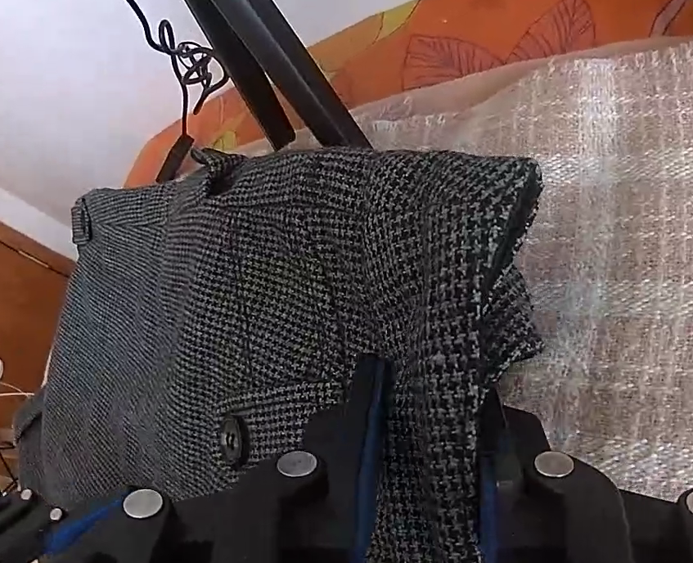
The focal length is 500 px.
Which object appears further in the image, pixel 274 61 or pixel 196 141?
pixel 196 141

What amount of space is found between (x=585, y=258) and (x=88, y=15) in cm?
44.0

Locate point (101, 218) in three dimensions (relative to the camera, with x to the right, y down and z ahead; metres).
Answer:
(-0.168, -0.039, 0.314)

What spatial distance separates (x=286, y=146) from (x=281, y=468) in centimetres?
20.9

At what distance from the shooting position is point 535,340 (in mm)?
125

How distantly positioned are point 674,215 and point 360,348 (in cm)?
8.9

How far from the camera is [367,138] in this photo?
0.699 ft

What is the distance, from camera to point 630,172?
12.3 cm

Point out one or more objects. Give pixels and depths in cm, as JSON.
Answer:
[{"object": "orange floral sheet", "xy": [533, 21], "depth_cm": 18.4}]

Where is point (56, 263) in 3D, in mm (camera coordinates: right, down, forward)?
(-1034, -38, 1577)

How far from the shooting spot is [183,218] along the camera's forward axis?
0.216 m

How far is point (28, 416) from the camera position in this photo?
34.4cm

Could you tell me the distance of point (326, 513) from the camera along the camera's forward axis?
0.243 ft

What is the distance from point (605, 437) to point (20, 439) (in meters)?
0.424

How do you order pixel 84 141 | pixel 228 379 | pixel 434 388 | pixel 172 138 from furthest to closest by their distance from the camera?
pixel 84 141 > pixel 172 138 > pixel 228 379 > pixel 434 388

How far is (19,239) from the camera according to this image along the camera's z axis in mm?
1481

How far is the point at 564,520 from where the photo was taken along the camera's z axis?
0.065 metres

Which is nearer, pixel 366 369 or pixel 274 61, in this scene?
pixel 366 369
